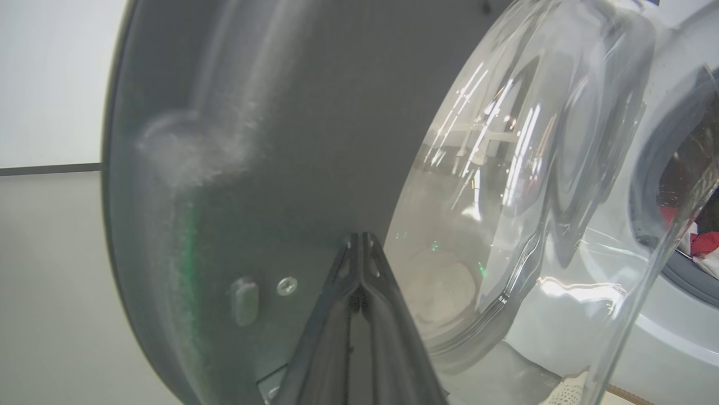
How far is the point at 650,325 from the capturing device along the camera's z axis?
372 mm

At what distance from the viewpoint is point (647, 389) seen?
0.40m

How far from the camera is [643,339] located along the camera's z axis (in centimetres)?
37.8

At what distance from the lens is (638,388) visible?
404 mm

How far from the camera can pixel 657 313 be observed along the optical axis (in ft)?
1.20
